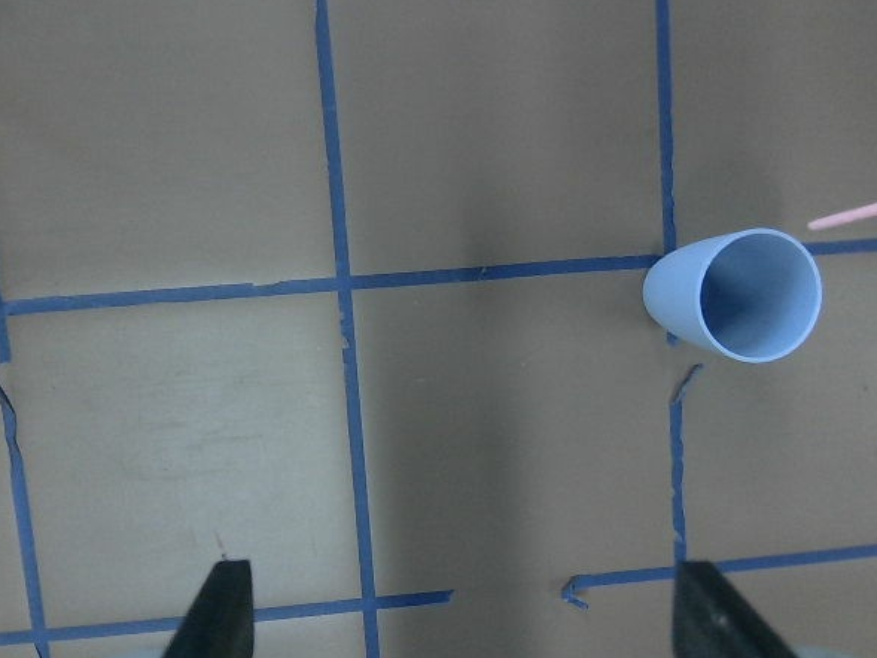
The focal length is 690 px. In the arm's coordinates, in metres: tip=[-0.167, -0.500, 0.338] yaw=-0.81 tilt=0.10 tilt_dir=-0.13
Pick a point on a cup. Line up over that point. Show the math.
Cup: pixel (736, 294)
Where the gripper would land: (389, 386)
Gap right in the image ≈ 0.245 m
Gap up in the image ≈ 0.062 m
Image right, in the arm's axes = (cos(yaw), sin(yaw)) = (cos(-0.81), sin(-0.81)) = (0.689, -0.724)
Image up, in the arm's axes = (-sin(yaw), cos(yaw)) = (0.724, 0.689)
Move = gap right * image right + gap up * image up = 0.245 * (0.689, -0.724) + 0.062 * (0.724, 0.689) = (0.214, -0.135) m
Target = tip + move = (-0.167, -0.500) + (0.214, -0.135) = (0.047, -0.635) m
Distance to move = sqrt(0.214^2 + (-0.135)^2) = 0.253 m
Lined up before moving (within 0.02 m)? 0.253 >= 0.02, so no
